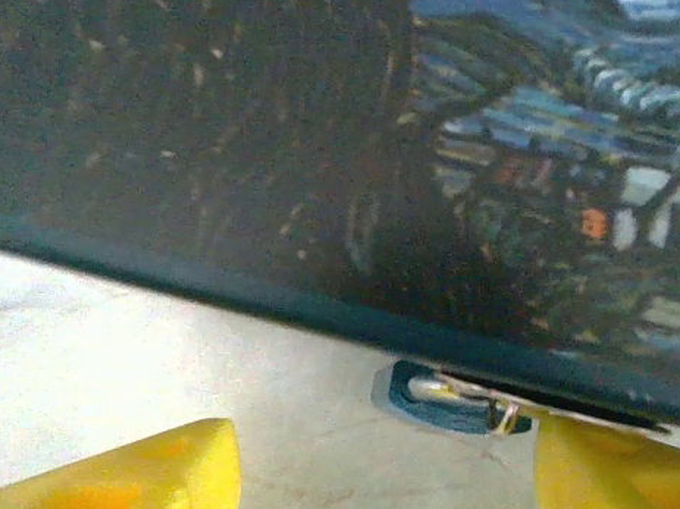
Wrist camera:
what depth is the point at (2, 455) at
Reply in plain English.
From the viewpoint of this photo, the point at (2, 455) is 12.4 cm away.
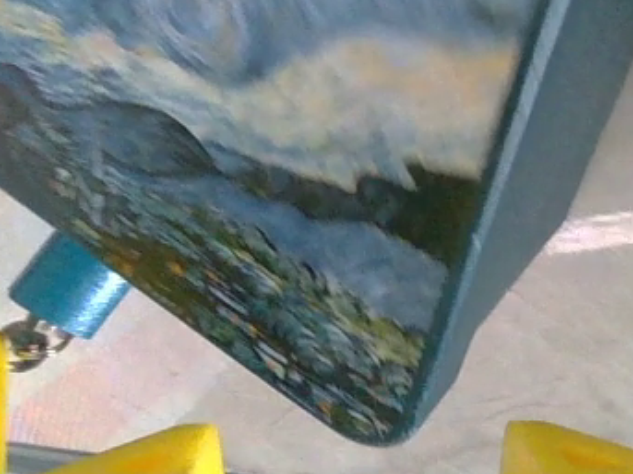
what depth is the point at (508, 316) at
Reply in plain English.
From the viewpoint of this photo, the point at (508, 316) is 19.3 cm away.
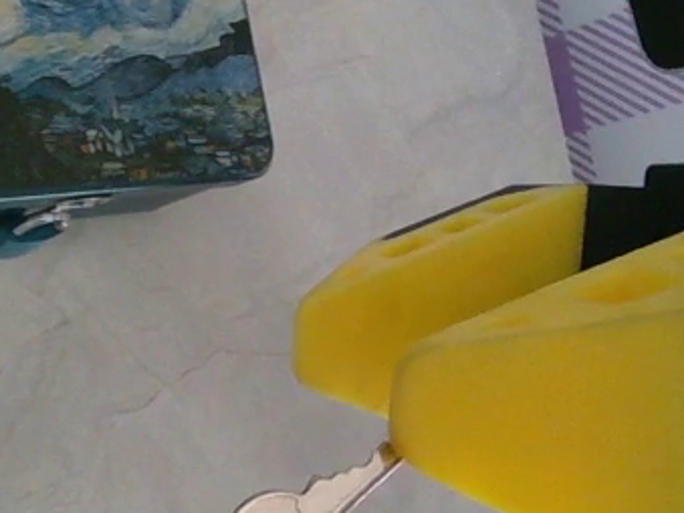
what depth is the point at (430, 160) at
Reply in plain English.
From the viewpoint of this photo, the point at (430, 160) is 53.6 cm away.
